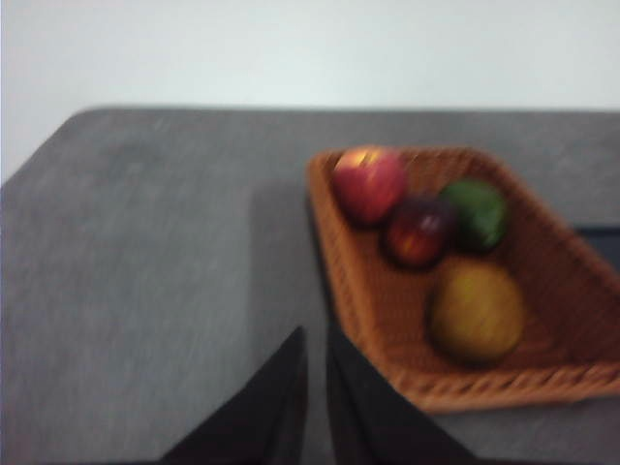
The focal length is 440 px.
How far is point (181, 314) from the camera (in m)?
0.336
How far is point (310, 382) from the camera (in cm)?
29.2
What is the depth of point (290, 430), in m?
0.091
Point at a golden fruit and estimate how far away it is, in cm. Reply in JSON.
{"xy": [477, 311], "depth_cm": 27.9}
